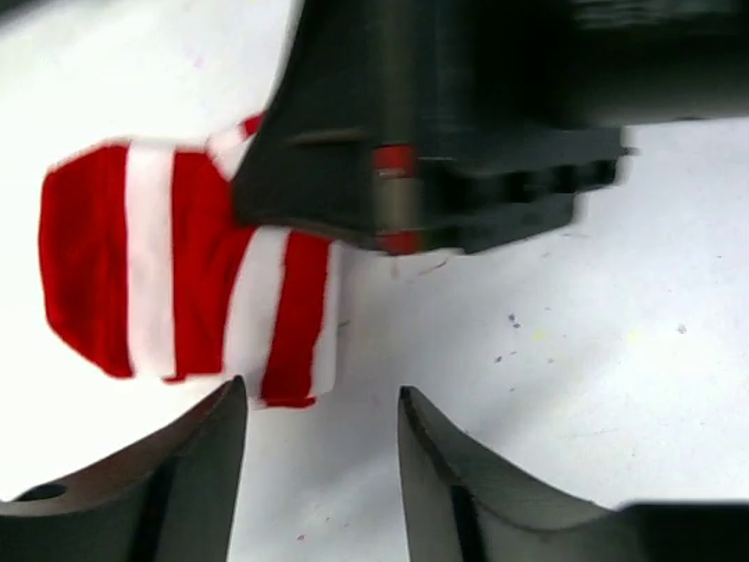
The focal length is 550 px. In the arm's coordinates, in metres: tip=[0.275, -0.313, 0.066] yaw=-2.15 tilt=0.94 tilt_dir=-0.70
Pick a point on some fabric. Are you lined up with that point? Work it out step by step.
Fabric: pixel (161, 290)
Where the gripper would land, going straight down: (307, 387)
Error right in the picture: about -0.052 m
Error up in the picture: about 0.033 m
Picture right, in the arm's axes = (cos(yaw), sin(yaw)) = (cos(-2.15), sin(-2.15)) = (-0.547, -0.837)
Picture up, in the arm's axes = (-sin(yaw), cos(yaw)) = (0.837, -0.547)
Move = error right * picture right + error up * picture up = -0.052 * (-0.547, -0.837) + 0.033 * (0.837, -0.547) = (0.056, 0.025) m
Target = tip + move = (0.275, -0.313) + (0.056, 0.025) = (0.331, -0.288) m
Distance to move = sqrt(0.056^2 + 0.025^2) = 0.061 m
Lined up (within 0.02 m)? 0.061 >= 0.02, so no
